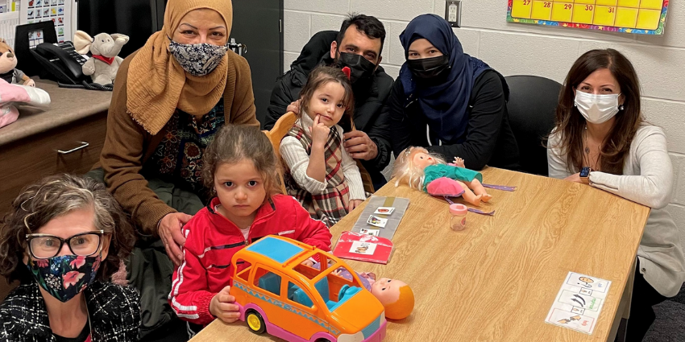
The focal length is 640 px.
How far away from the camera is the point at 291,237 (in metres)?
1.75

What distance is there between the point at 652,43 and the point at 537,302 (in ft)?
6.31

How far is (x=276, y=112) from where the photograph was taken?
288 cm

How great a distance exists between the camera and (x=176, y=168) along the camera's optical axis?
89.7 inches

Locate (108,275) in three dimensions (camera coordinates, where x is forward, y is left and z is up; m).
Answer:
(1.60, 0.59, -0.26)

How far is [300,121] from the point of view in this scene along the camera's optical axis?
238cm

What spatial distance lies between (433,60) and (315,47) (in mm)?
683

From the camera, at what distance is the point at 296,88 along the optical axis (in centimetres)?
289

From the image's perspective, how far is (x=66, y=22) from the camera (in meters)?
3.10

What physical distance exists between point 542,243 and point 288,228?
78 cm

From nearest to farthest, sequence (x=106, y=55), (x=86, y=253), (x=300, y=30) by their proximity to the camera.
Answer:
(x=86, y=253)
(x=106, y=55)
(x=300, y=30)

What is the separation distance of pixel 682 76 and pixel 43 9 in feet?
9.88

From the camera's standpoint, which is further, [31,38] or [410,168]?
[31,38]

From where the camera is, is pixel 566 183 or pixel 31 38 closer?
pixel 566 183

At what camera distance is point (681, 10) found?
113 inches

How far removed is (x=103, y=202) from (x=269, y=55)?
2347 mm

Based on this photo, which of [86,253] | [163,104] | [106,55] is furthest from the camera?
[106,55]

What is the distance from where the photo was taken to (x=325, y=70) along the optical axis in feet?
7.76

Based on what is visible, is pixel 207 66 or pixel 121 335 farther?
pixel 207 66

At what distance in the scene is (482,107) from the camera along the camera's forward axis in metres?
2.62

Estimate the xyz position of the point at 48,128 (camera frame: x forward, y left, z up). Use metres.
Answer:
(2.35, 1.08, 0.16)

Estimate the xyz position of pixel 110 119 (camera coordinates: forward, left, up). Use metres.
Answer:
(2.15, 0.79, 0.17)

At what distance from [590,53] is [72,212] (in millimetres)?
1942
